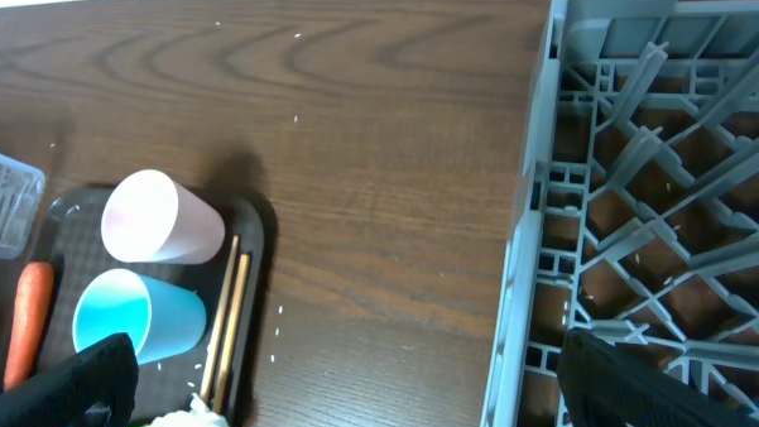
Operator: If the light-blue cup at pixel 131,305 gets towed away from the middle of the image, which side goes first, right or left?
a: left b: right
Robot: a
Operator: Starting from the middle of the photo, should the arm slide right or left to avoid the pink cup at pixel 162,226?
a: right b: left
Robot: a
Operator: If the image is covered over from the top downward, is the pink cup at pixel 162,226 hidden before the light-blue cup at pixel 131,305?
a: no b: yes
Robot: b
